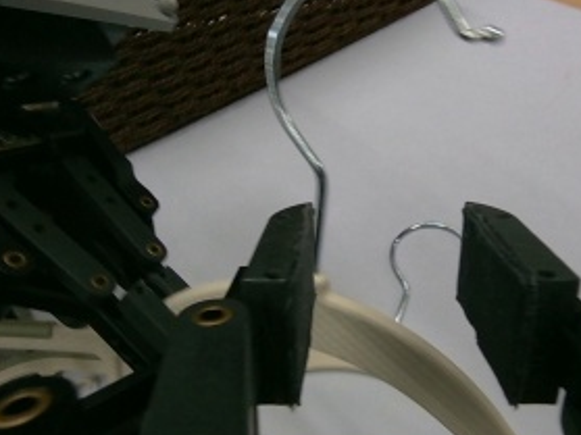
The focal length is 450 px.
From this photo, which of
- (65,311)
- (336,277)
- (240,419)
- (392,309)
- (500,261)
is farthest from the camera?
(336,277)

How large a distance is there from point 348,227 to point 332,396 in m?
0.10

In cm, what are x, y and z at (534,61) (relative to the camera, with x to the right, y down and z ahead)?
(20.0, -12.9, 34.8)

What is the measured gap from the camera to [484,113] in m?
0.32

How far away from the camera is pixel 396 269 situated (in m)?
0.25

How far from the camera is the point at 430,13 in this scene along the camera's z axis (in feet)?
1.39

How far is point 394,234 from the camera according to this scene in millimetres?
268

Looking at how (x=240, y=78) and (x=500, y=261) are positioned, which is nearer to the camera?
(x=500, y=261)

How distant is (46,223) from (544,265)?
14.0cm

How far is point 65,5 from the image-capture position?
13.3 cm

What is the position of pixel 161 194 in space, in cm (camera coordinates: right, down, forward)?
(-8.9, -1.6, 33.1)

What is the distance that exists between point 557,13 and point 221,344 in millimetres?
460

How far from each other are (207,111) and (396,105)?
151mm

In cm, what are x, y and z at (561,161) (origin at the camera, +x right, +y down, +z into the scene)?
(17.8, -3.7, 27.7)

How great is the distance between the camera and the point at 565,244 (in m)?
0.24

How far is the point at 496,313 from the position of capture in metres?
0.08

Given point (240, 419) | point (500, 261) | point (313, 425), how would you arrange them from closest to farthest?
point (240, 419)
point (500, 261)
point (313, 425)

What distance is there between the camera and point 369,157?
31.5 cm

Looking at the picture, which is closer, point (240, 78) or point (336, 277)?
point (336, 277)

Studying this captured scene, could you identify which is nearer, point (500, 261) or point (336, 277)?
point (500, 261)

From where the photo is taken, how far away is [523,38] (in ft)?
1.22

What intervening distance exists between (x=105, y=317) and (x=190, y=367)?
0.321 feet

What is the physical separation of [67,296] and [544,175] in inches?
10.48
